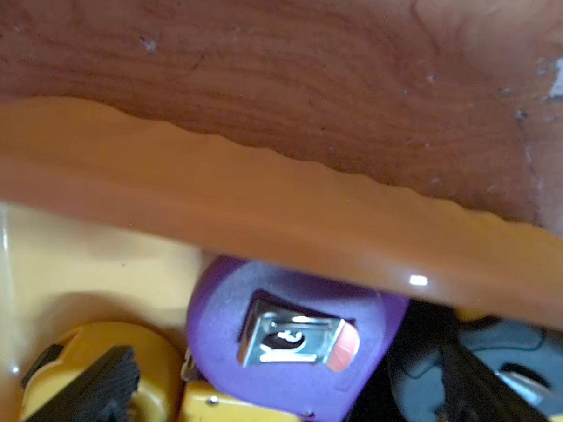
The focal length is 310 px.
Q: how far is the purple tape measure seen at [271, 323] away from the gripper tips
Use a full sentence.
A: The Euclidean distance from the gripper fingertips to the purple tape measure seen at [271, 323] is 1.8cm.
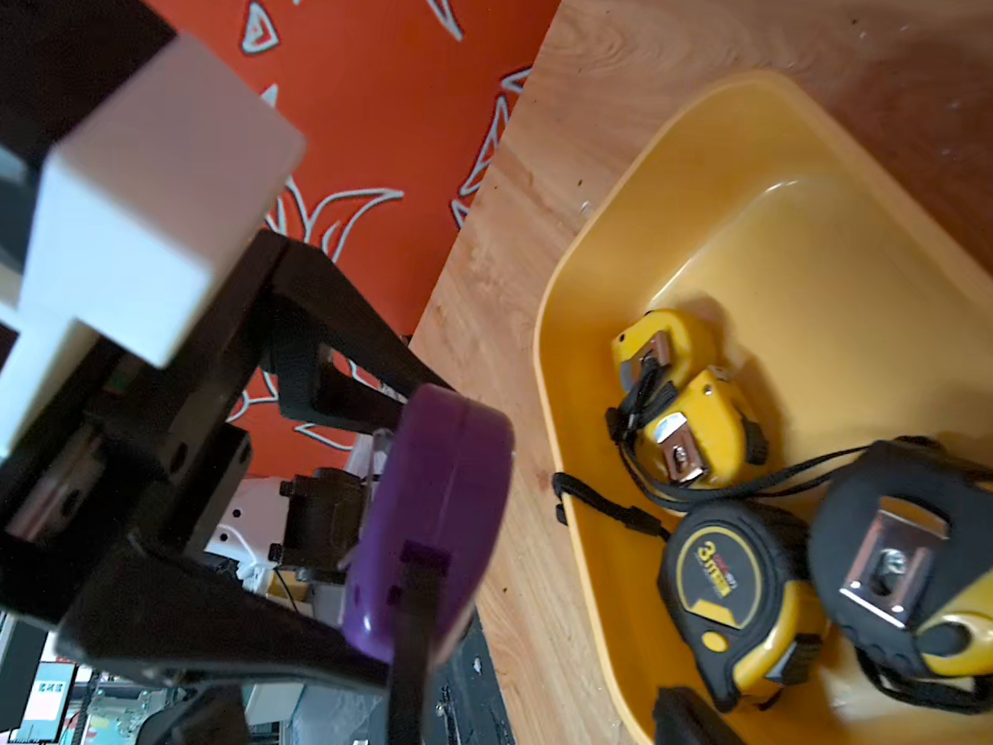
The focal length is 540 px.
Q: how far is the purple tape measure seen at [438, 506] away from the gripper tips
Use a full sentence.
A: The Euclidean distance from the gripper fingertips to the purple tape measure seen at [438, 506] is 3.8cm.
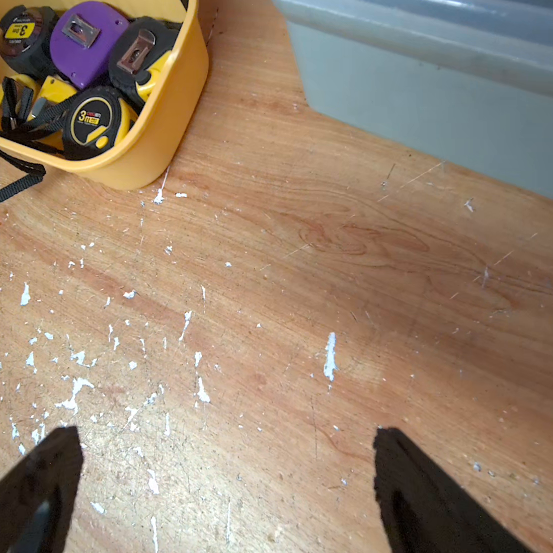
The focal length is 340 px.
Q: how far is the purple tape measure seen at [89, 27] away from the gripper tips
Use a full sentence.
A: The Euclidean distance from the gripper fingertips to the purple tape measure seen at [89, 27] is 34.8cm.
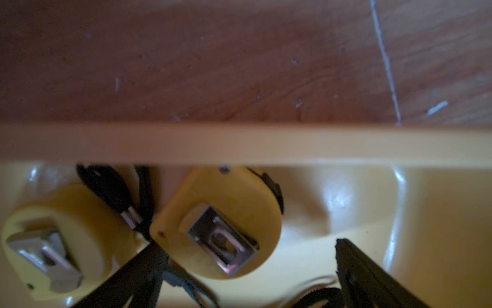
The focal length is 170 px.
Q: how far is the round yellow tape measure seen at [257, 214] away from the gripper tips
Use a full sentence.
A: The Euclidean distance from the gripper fingertips to the round yellow tape measure seen at [257, 214] is 2.8cm.
